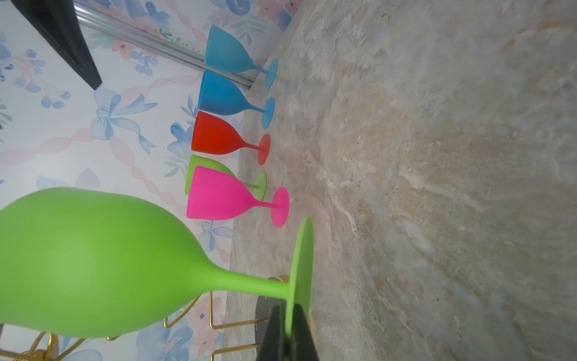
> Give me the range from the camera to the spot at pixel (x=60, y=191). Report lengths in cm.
12.9
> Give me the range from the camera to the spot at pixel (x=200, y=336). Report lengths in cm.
61.7
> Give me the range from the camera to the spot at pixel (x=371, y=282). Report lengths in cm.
23.4
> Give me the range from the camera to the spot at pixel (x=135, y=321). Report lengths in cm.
11.2
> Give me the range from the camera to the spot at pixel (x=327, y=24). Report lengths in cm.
40.4
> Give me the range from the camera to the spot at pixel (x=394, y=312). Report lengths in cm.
20.7
